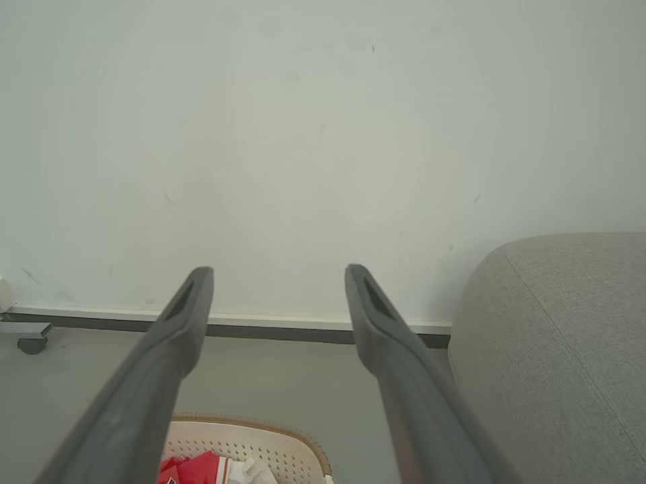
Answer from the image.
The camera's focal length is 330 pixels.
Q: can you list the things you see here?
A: a pale wall, a grey floor, a grey padded piece of furniture, a basket with red and white items, a caster wheel and two gripper fingers.
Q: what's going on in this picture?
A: two grey gripper fingers reach out over a light basket with red and white fabric-like items in it, with a pale wall behind and a grey padded piece of furniture on the right.
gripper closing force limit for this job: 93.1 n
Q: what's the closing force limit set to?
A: 93.1 n
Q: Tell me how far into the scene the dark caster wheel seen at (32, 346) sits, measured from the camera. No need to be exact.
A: It's roughly 29 in from the lens.
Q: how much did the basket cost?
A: can't tell from a photo
